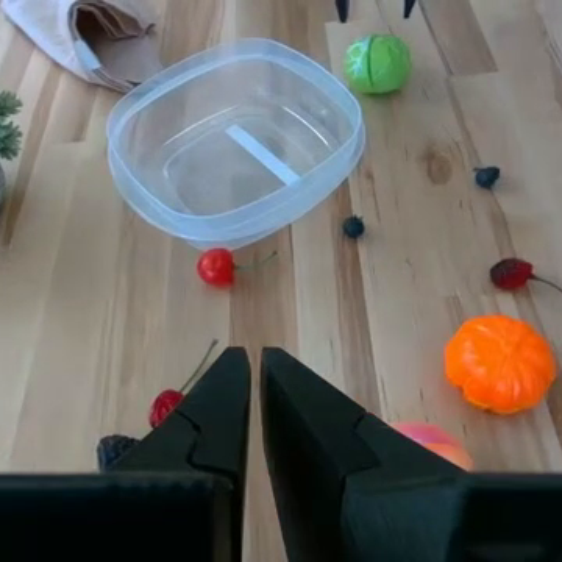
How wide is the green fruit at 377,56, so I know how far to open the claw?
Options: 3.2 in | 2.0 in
2.0 in
